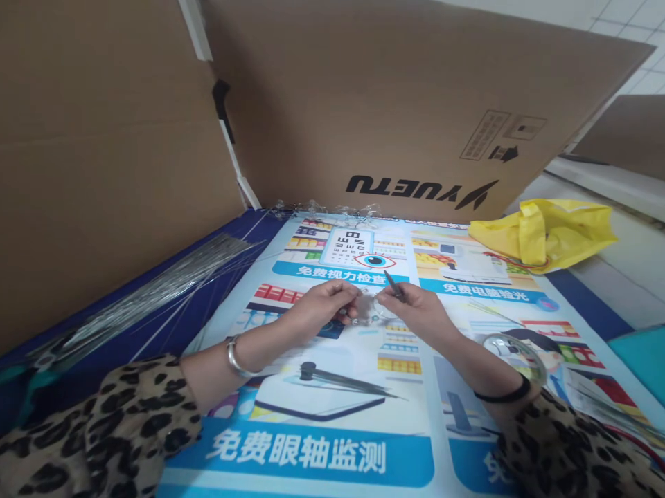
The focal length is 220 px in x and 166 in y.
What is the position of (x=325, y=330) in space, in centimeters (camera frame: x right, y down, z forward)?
(-0.8, 15.2, 31.3)

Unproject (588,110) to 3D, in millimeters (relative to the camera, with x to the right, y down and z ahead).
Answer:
(464, -335, 335)

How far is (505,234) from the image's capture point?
46.0 cm

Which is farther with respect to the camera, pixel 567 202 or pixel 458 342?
pixel 567 202

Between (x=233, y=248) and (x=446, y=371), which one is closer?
(x=446, y=371)

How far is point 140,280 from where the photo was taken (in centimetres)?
37.2

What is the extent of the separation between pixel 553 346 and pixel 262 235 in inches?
22.45

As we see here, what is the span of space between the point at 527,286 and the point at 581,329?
114mm

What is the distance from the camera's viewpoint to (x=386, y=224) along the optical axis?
56.0 cm

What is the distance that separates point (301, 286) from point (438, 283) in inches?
9.89

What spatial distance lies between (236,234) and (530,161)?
2.174 feet

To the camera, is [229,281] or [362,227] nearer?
[229,281]

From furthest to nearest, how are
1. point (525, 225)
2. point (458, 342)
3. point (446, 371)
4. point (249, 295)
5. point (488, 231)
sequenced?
point (488, 231)
point (525, 225)
point (249, 295)
point (446, 371)
point (458, 342)

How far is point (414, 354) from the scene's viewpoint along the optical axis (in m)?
0.285

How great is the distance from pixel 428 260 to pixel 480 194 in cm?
28.3

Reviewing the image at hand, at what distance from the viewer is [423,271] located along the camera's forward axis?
0.418 m

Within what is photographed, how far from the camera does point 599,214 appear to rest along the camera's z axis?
0.371 m

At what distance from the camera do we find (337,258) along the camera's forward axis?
0.440m

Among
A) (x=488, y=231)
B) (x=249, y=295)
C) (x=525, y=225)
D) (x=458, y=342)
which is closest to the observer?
(x=458, y=342)

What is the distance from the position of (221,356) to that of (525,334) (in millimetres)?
416

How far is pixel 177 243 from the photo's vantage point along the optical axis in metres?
0.422

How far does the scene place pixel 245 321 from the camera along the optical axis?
1.062 feet

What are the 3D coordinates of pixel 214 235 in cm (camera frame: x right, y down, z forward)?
(-23.6, -3.7, 48.0)
